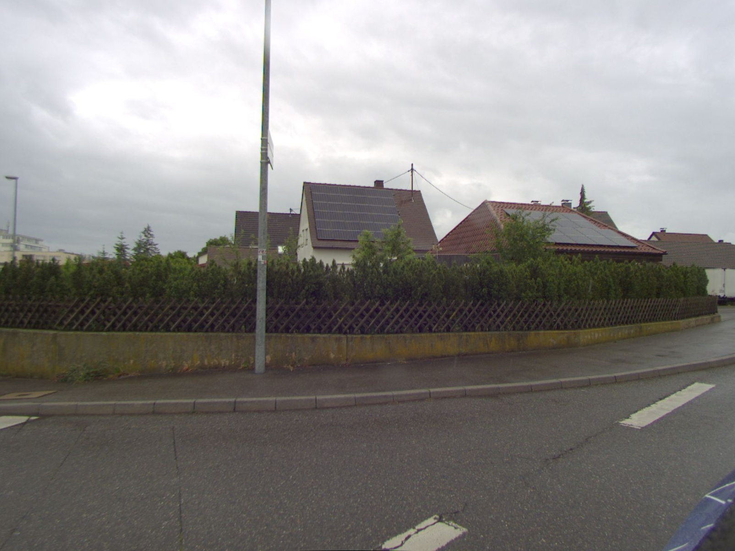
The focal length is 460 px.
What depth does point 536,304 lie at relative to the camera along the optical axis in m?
9.20

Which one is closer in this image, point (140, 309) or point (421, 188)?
point (140, 309)

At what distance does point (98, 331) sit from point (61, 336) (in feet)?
2.03

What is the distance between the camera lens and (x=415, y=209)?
113 ft

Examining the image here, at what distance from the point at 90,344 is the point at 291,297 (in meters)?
3.47

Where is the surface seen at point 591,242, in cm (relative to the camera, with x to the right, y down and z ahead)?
(930, -131, 1923)

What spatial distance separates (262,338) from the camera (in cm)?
723

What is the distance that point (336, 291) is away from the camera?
8.37 metres

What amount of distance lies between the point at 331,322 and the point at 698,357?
6508 mm

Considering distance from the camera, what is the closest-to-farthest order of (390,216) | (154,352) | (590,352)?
(154,352)
(590,352)
(390,216)

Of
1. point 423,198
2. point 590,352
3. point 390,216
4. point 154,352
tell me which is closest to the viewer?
point 154,352

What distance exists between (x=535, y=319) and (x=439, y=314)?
2.18 metres

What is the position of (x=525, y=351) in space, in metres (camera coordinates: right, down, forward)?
(3.03, 1.39, 8.84)

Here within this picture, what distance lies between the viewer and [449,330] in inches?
347

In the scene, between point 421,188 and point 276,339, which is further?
point 421,188

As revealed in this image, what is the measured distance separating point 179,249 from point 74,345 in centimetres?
3395

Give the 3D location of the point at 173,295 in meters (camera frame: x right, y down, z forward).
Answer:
(-3.37, 0.32, 7.85)

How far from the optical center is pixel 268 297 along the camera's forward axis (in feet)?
26.3

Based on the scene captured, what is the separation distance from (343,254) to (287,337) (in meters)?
23.0

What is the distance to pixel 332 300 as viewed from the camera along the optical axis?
26.4ft

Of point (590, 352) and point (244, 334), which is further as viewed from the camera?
point (590, 352)

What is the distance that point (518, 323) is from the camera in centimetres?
907

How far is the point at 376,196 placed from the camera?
112 feet
